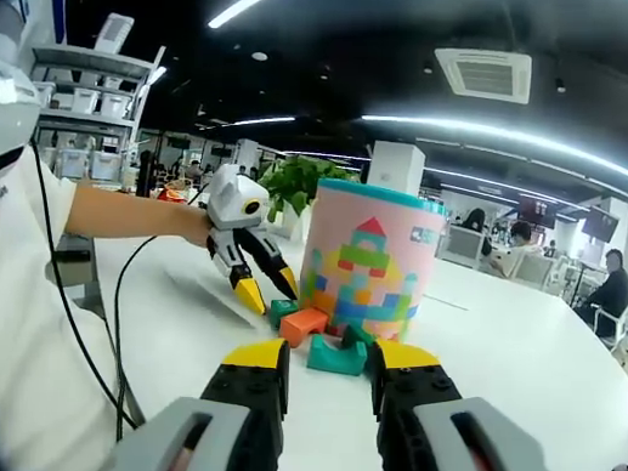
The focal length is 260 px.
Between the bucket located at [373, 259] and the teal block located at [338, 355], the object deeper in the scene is the bucket.
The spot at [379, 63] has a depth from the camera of 255.6 cm.
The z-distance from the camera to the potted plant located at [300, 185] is 77.1 cm.
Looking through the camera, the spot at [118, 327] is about 21.2 cm away.
